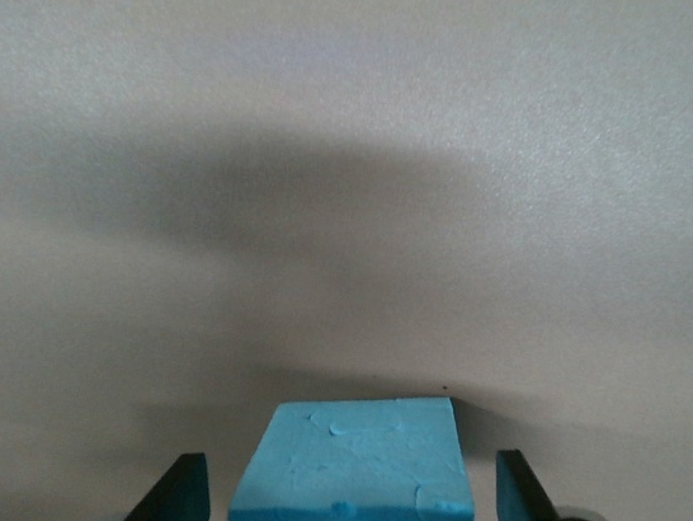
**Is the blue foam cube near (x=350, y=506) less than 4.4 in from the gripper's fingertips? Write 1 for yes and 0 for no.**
1

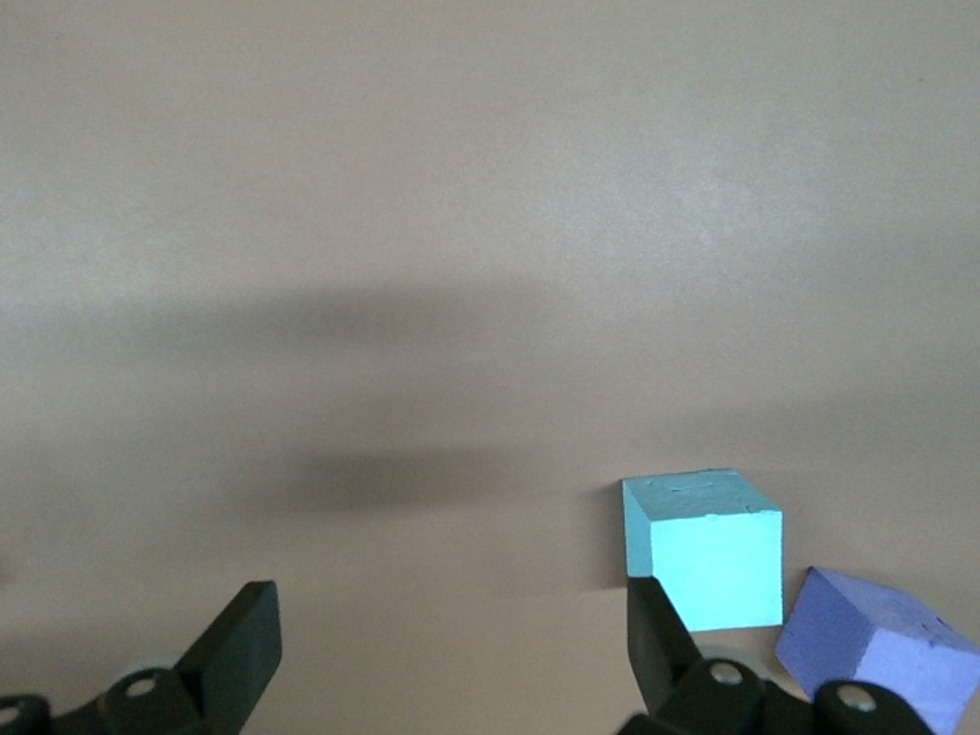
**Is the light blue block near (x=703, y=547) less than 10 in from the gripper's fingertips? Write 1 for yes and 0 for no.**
1

